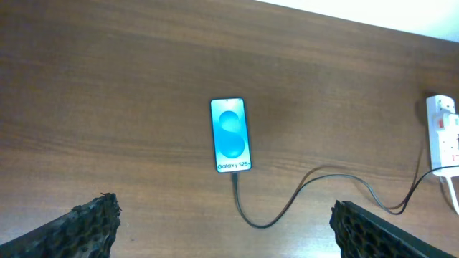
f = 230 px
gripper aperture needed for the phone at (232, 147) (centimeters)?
7 centimeters
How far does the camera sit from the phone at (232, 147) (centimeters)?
50 centimeters
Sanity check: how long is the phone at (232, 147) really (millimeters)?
157 millimeters
